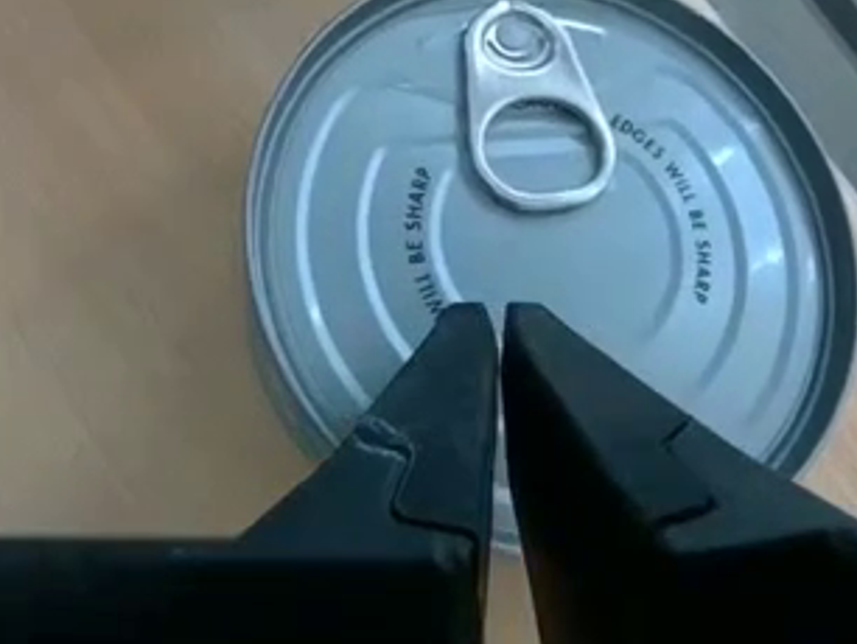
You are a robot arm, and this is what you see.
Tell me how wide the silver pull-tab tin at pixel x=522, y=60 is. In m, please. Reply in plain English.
About 0.020 meters.
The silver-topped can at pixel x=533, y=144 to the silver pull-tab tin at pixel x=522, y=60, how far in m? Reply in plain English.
Looks like 0.014 meters.
